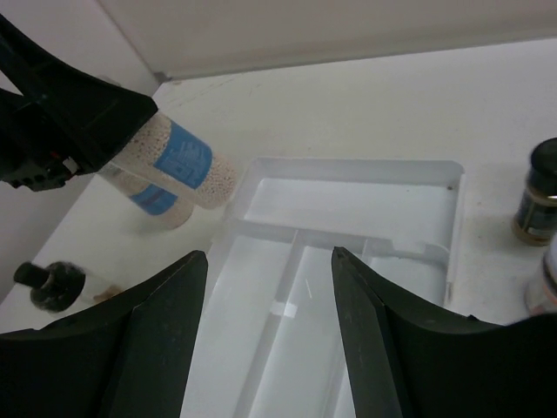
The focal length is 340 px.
Query: which one is more distant the spot at (221, 313) or the spot at (53, 256)
Result: The spot at (53, 256)
Query: Tell me how far into the scene the spot at (179, 185) sits, measured from the camera. Measure in meters.
Result: 0.324 m
Query: Next, the distance between the spot at (469, 25) and the spot at (179, 185). Measure in meters.
Result: 0.481 m
